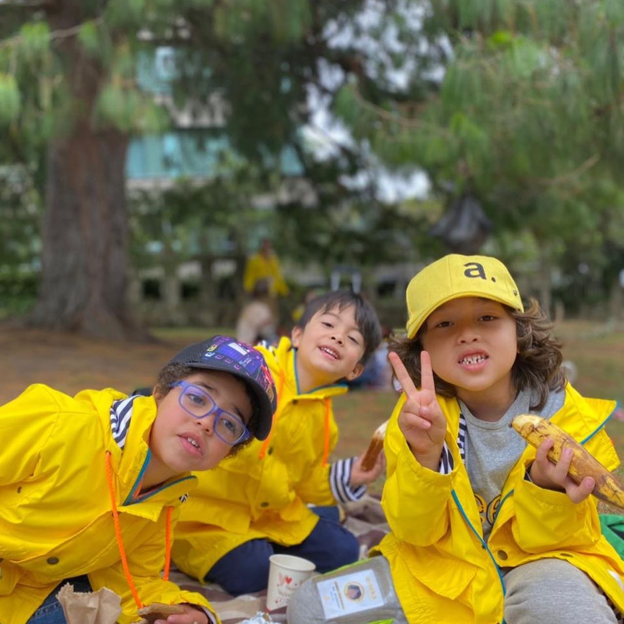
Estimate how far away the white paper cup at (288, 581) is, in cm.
208.6
